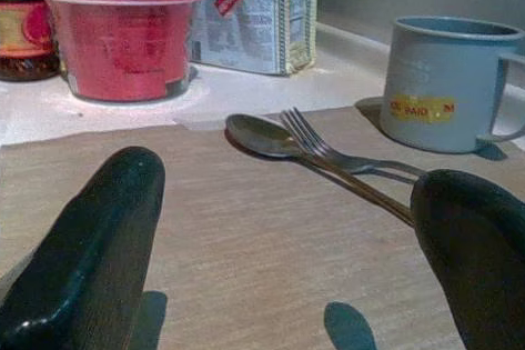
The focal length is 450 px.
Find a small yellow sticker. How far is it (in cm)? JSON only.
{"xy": [405, 108], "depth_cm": 30.1}
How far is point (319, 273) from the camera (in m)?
0.186
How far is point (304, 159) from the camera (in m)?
0.279
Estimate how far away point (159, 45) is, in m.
0.356
